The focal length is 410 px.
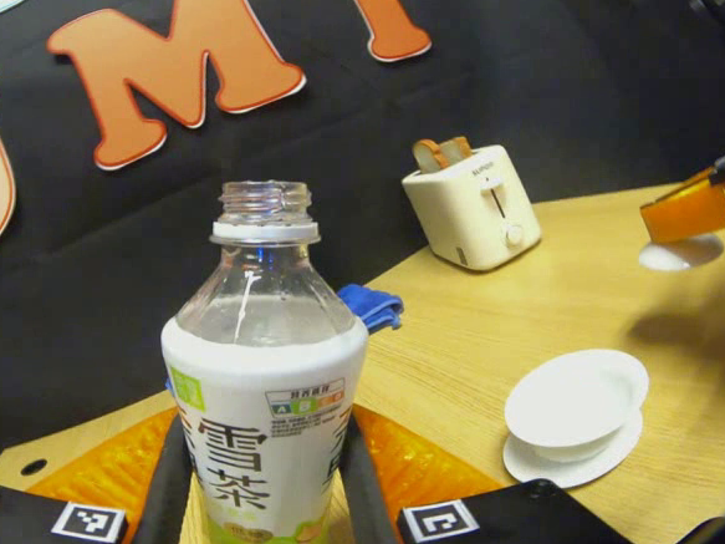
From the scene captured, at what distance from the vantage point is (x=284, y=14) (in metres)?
0.557

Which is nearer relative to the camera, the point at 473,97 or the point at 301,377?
the point at 301,377

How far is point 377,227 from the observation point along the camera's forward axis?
0.679 m

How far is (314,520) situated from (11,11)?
0.902m

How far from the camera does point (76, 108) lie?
44.9 centimetres

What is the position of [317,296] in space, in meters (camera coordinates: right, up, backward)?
(-0.012, -0.008, -0.108)

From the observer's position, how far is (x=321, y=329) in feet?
0.333

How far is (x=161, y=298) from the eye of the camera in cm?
54.9

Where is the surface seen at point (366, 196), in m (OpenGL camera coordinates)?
(0.009, 0.143, -0.659)

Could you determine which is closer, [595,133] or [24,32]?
[24,32]

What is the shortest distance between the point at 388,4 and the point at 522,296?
67.0 cm

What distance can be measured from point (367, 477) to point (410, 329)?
383 mm

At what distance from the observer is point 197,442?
104mm

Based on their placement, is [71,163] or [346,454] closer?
[346,454]

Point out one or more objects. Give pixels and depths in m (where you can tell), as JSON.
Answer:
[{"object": "uncapped water bottle", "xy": [265, 402]}, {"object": "toaster", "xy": [470, 204], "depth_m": 0.523}, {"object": "open teacup", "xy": [575, 398]}]

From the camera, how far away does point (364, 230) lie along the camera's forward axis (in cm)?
67.0

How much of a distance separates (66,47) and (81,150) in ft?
0.725

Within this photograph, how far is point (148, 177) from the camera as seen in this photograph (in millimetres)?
517
